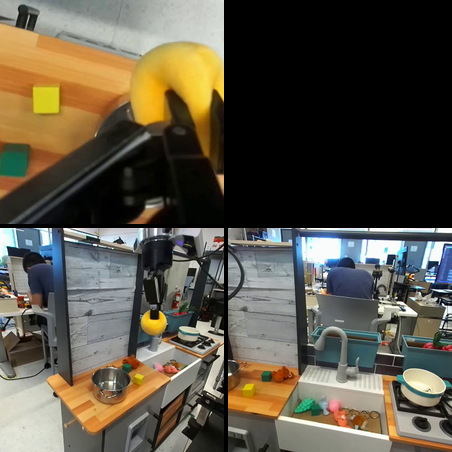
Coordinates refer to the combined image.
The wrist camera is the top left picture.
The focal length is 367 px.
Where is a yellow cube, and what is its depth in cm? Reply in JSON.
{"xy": [46, 98], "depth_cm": 41.0}
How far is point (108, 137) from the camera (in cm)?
12.1
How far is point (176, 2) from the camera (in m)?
1.02
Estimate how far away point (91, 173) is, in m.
0.10
